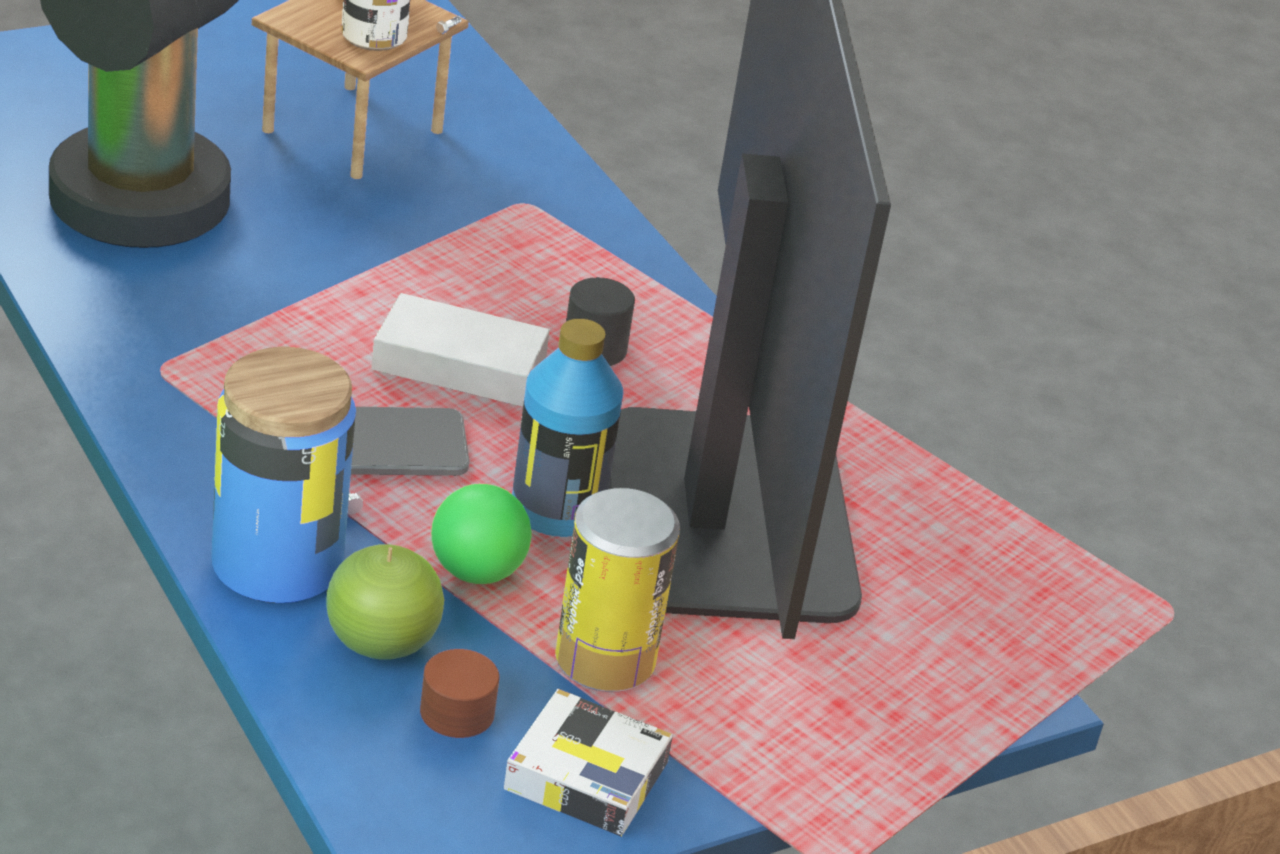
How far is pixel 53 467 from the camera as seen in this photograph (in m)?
2.98

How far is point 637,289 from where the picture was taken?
81.12 inches

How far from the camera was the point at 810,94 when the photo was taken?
5.296ft

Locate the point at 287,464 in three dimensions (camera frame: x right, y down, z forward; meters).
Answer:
(-0.221, 0.023, 1.639)

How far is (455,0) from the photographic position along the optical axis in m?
3.98

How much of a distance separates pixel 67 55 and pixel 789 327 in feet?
2.88

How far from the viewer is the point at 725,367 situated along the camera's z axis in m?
1.73

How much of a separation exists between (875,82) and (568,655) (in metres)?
2.40

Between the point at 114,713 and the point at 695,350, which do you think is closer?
the point at 695,350

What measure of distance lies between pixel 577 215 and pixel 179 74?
35.1 cm

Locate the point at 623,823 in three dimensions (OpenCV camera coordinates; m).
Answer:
(-0.010, 0.239, 1.580)

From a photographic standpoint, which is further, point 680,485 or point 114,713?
point 114,713

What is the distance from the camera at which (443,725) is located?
1632 mm

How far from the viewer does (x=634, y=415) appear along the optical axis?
6.269 feet

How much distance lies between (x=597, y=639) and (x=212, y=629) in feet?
0.82

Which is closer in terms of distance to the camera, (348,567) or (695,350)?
(348,567)

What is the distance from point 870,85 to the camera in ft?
12.93
